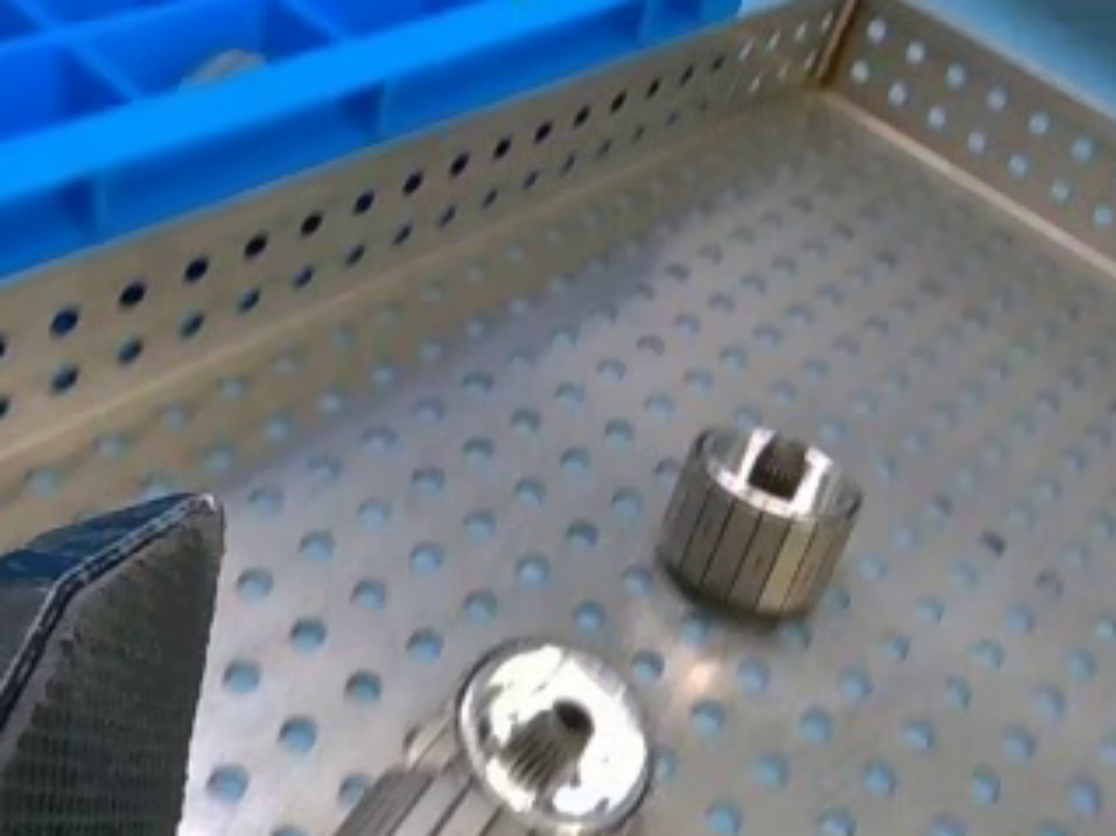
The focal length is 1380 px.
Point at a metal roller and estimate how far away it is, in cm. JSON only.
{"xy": [757, 519], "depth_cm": 27.4}
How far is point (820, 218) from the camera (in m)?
0.41
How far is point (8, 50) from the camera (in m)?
0.31
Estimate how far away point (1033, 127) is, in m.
0.42
